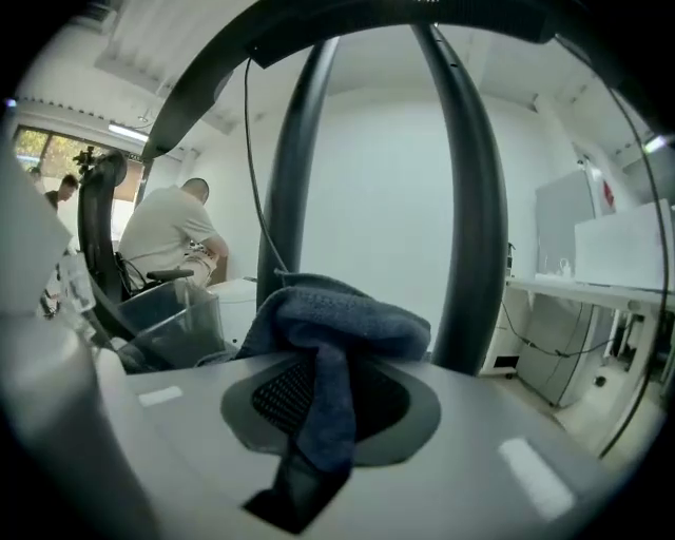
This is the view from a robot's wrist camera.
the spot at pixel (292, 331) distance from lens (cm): 9.0
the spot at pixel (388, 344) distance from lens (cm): 8.5
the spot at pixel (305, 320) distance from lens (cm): 8.7
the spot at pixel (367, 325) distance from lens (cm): 8.2
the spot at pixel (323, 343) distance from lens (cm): 9.0
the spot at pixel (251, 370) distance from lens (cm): 5.8
